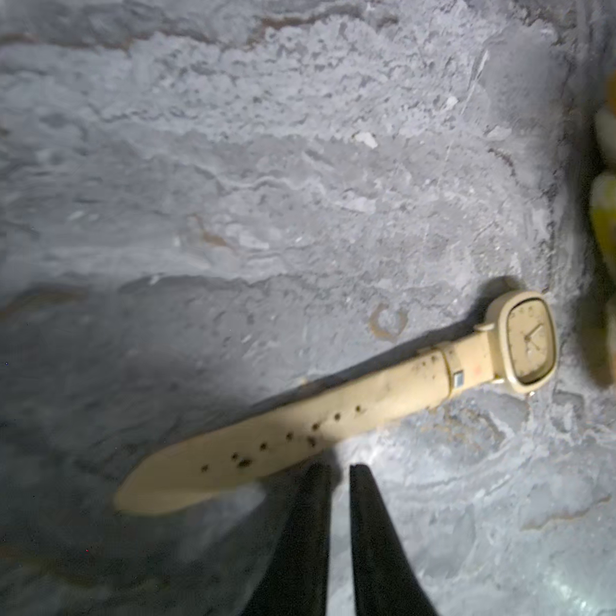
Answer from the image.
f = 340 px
The estimate for the length of the strap is 115 millimetres.
To fit around the strap, the fingers should spread 15 millimetres.
